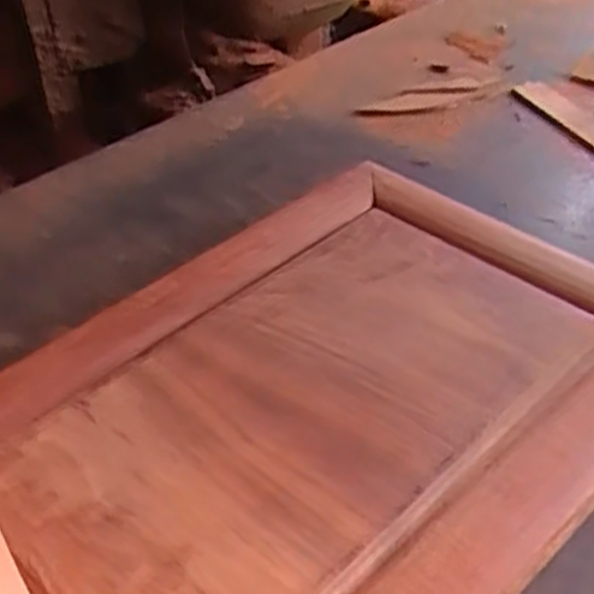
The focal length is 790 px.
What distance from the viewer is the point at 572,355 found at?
0.399 meters

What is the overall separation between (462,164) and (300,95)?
0.158 metres

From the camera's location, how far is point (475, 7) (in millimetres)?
818

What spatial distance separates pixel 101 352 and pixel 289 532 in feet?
0.466

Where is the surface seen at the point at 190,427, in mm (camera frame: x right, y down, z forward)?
(-47, 58, 348)

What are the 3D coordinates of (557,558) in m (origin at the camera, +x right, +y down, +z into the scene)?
(0.111, 0.112, 0.337)

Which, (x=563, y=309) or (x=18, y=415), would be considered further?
(x=563, y=309)

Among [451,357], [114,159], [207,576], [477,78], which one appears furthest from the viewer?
[477,78]

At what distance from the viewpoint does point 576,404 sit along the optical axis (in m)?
0.371

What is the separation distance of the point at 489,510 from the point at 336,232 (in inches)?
7.88

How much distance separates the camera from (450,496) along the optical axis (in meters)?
0.332

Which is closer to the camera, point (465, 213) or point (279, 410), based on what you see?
point (279, 410)

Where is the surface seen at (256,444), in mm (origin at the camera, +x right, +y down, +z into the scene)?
(-18, 65, 343)

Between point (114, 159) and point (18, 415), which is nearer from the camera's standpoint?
point (18, 415)

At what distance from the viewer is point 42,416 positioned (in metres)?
0.365

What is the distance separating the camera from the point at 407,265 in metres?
0.446

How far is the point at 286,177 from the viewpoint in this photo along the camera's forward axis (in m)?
0.594

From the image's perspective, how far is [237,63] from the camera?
2.789 feet

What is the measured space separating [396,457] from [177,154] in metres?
0.344

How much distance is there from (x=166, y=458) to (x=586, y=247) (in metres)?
0.316

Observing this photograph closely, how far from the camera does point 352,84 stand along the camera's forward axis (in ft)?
2.203

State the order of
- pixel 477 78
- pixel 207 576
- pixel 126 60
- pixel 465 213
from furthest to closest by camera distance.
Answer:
1. pixel 126 60
2. pixel 477 78
3. pixel 465 213
4. pixel 207 576

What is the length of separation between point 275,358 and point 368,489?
3.39 inches
